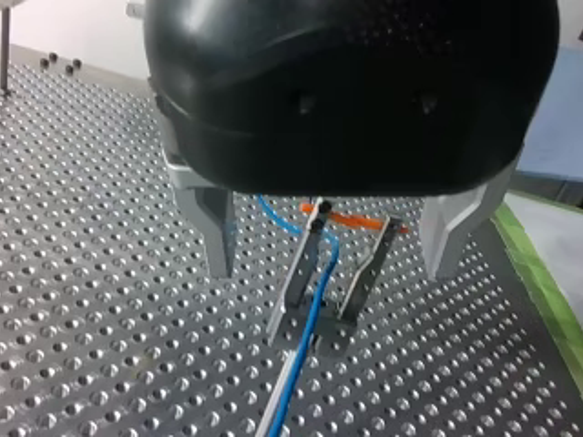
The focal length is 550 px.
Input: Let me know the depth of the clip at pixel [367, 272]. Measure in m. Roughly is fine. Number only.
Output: 0.20
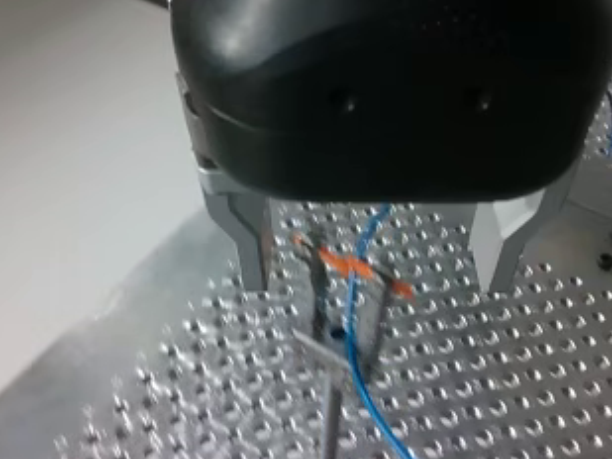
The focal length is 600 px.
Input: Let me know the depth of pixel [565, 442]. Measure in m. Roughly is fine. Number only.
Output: 0.31
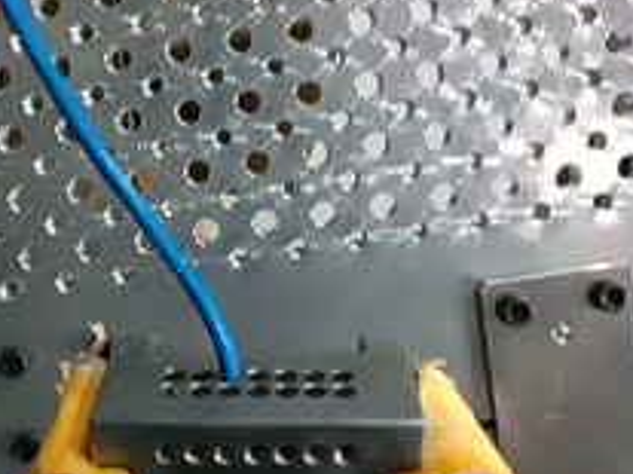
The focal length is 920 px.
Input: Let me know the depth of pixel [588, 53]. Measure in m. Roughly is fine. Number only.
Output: 0.31
